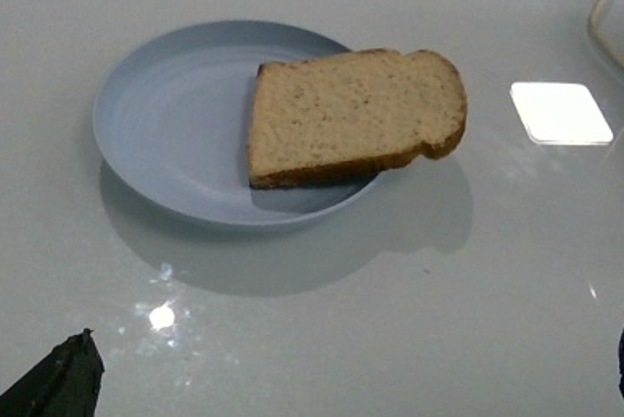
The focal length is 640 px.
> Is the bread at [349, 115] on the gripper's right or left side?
Pretty sure it's right.
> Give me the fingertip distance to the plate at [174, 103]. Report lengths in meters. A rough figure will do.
About 0.37 m straight-line.
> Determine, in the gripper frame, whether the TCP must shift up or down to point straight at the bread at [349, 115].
The gripper should go down.
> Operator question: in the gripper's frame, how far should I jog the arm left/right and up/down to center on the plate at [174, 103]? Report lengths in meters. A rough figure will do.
Move 0.08 m left and 0.10 m down.
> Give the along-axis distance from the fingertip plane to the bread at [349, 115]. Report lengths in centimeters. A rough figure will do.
Around 30 cm forward.
